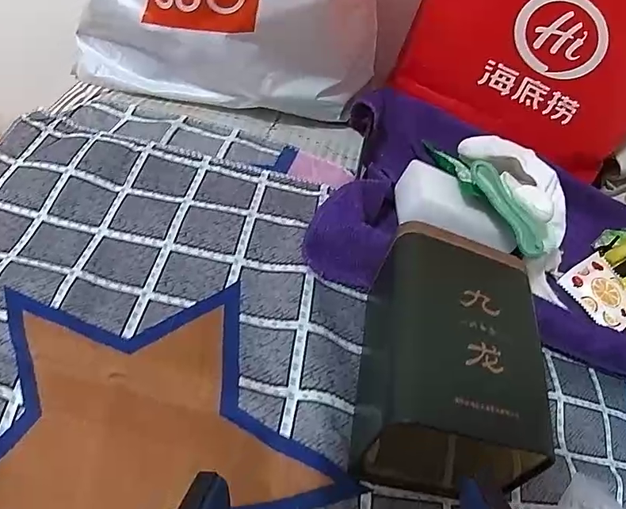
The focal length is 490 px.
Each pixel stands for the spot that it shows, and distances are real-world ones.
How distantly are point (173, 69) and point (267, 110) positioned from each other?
9.0 centimetres

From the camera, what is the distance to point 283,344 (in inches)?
9.73

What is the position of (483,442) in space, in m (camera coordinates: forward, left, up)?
(0.168, -0.066, -0.070)

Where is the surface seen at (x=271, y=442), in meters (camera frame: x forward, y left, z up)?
(0.208, 0.020, -0.084)

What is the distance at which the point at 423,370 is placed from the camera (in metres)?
0.184

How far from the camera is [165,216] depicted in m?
0.292

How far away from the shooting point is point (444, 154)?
413mm

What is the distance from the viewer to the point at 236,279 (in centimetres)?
27.4

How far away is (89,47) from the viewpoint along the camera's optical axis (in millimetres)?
371

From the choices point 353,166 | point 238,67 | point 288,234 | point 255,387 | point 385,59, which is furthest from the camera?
point 385,59

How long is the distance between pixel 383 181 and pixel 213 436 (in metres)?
0.195

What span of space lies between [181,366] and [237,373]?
28 mm

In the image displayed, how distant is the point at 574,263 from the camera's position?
382mm

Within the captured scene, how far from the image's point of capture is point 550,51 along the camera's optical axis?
0.365 meters

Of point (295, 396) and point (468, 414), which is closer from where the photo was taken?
point (468, 414)

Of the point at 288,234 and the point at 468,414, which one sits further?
the point at 288,234

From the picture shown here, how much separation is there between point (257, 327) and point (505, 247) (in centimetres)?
17.7
